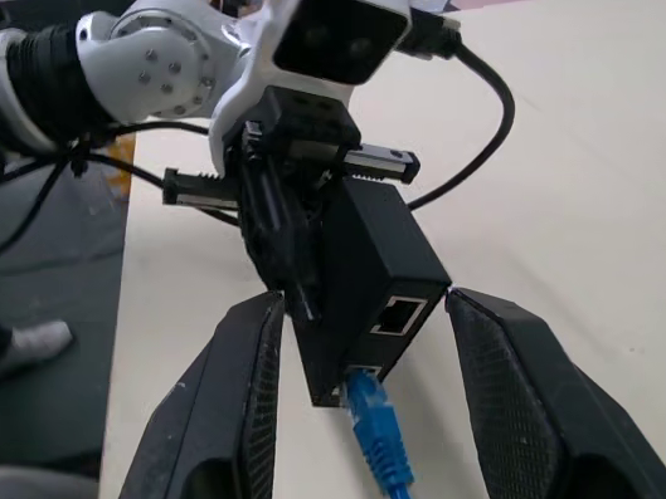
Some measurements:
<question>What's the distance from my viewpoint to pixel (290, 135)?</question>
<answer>Somewhere near 0.167 m.</answer>
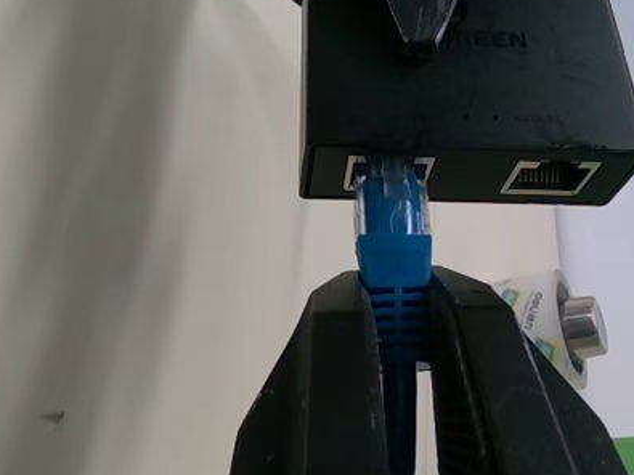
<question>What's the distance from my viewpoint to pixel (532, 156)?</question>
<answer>Somewhere near 0.102 m.</answer>
